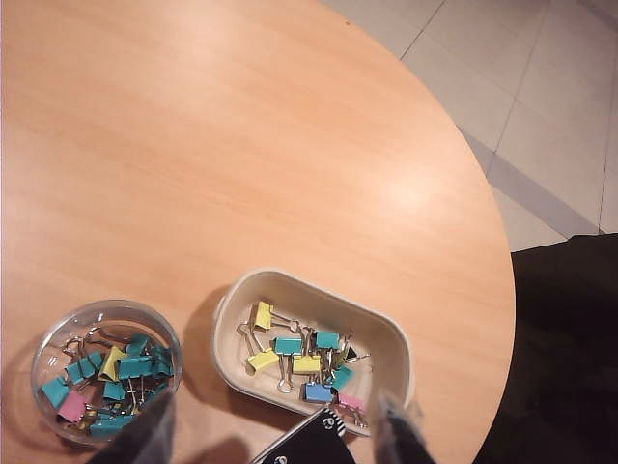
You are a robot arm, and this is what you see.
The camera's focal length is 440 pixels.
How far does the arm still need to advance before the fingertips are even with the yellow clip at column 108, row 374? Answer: 6.9 in.
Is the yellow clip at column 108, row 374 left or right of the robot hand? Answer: Left.
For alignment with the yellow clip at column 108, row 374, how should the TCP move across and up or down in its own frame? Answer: Left by 6.0 in, down by 7.0 in.
